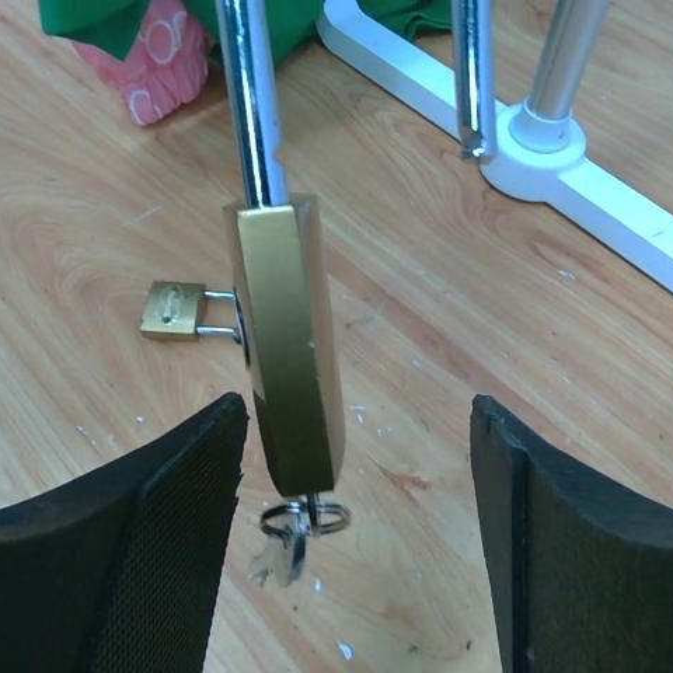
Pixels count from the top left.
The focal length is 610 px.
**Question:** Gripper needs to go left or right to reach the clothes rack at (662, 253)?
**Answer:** right

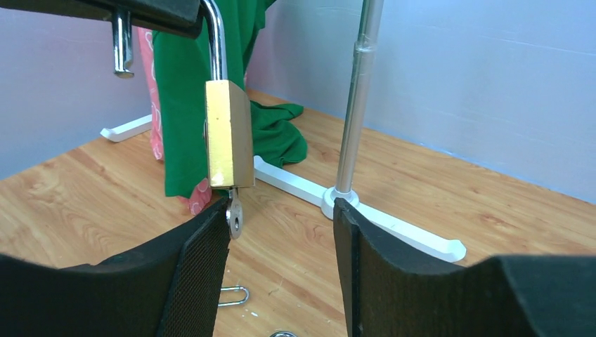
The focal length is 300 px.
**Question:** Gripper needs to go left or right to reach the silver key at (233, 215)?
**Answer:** left

